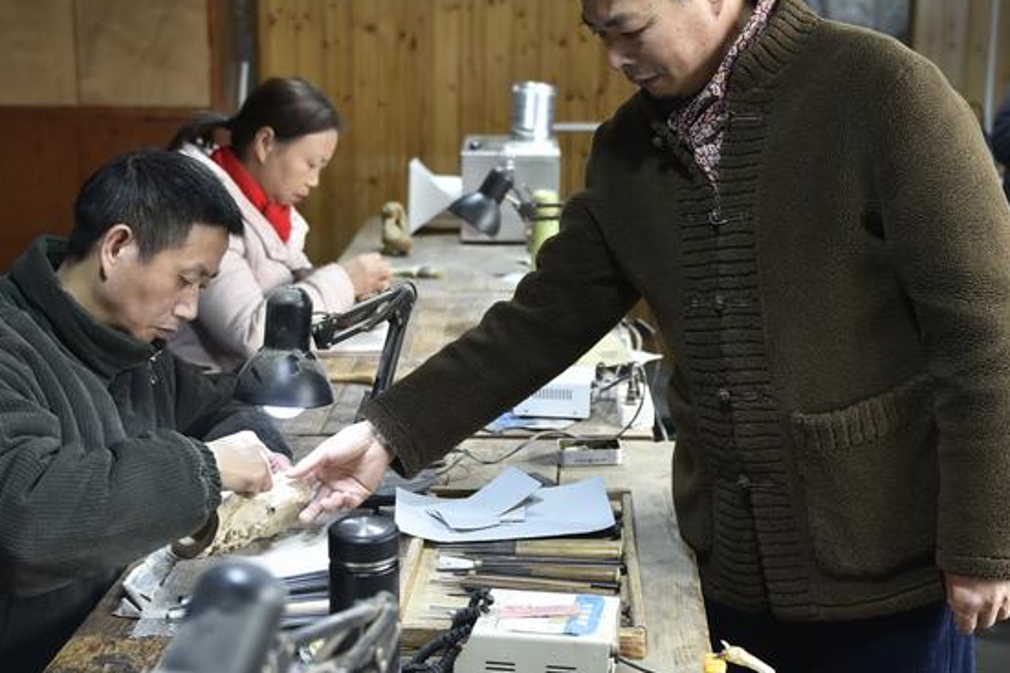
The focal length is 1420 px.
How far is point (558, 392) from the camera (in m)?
2.650
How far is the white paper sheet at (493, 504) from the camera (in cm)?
203.9
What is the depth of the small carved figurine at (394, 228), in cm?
453.9
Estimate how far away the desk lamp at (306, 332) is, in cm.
188.9
